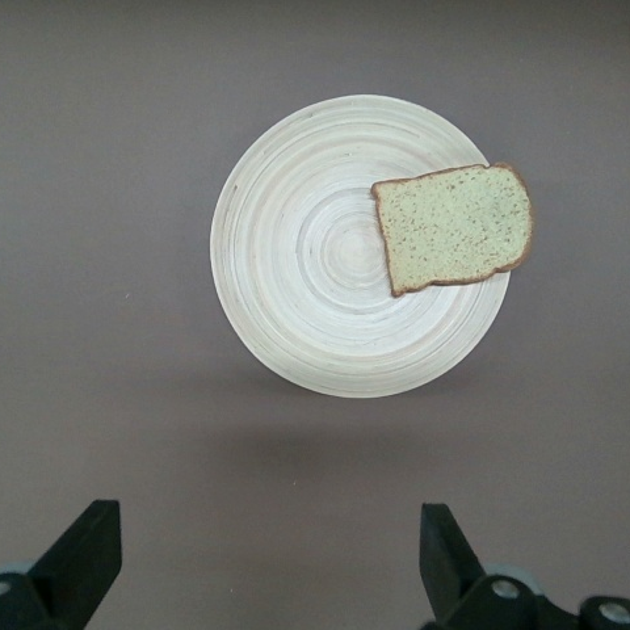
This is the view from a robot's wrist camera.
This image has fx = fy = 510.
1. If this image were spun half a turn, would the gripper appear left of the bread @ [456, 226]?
no
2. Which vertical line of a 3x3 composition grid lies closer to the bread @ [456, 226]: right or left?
right
